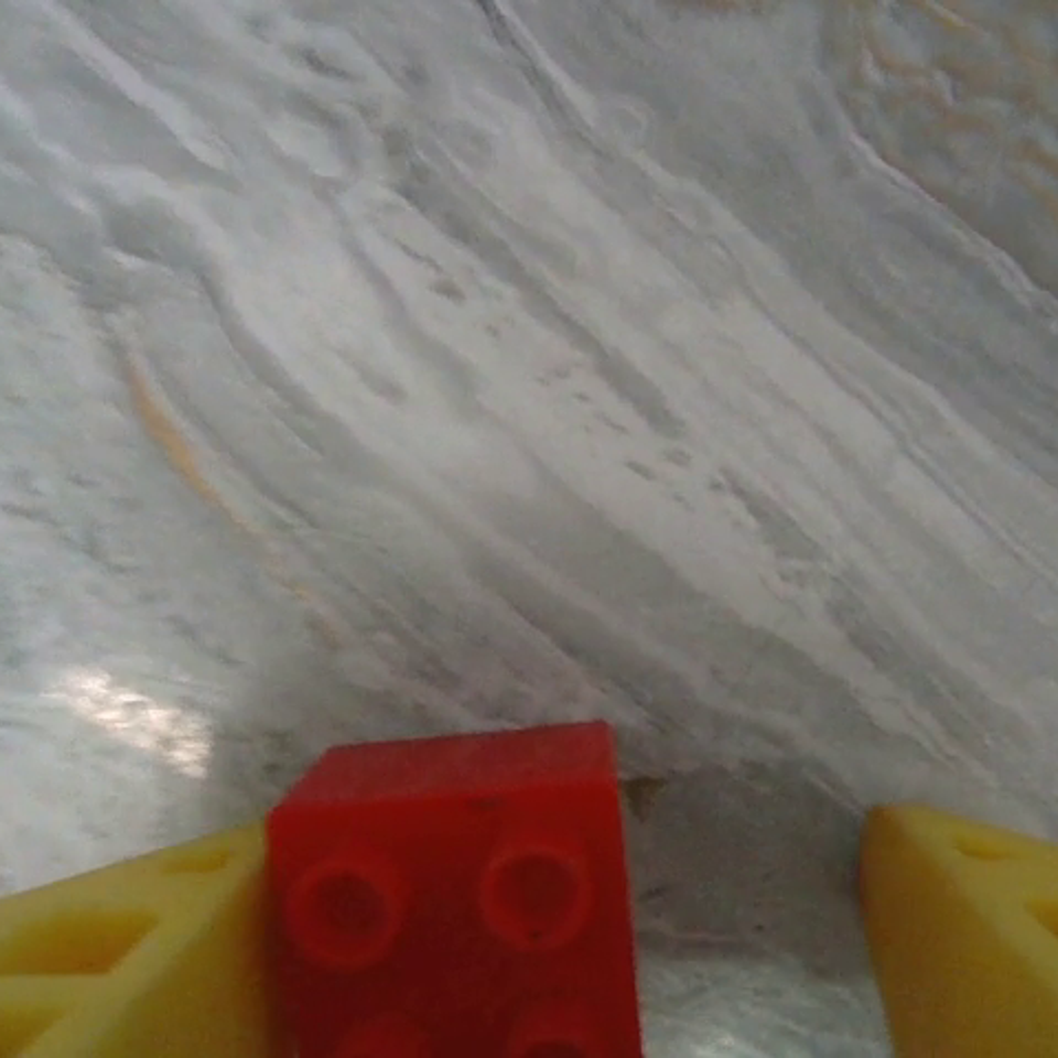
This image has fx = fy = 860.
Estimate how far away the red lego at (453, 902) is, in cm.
7.4
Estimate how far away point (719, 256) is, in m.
0.091
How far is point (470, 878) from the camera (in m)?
0.075
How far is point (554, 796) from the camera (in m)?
0.075
